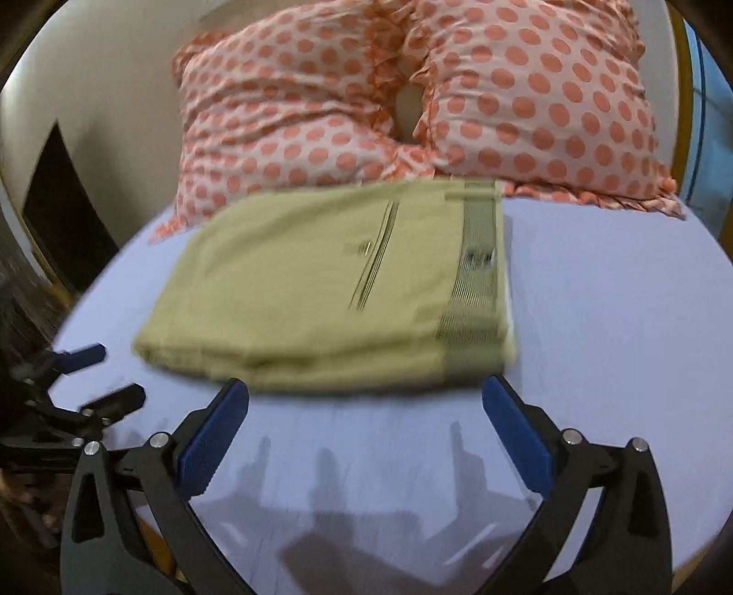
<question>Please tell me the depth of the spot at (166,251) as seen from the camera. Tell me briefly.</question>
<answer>Estimated at 37.9 centimeters.</answer>
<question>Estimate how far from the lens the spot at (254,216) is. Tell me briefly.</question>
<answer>28.0 centimeters, roughly.</answer>
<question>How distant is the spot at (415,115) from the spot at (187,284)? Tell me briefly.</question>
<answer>45.6 centimeters</answer>
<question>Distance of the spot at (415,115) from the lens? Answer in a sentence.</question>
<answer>It's about 42.8 centimeters away.</answer>
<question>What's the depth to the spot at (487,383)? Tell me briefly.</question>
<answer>Approximately 10.1 centimeters.</answer>
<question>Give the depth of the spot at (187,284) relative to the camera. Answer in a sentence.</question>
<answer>I'd say 24.3 centimeters.</answer>
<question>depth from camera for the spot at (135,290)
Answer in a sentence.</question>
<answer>I'd estimate 31.4 centimeters.</answer>
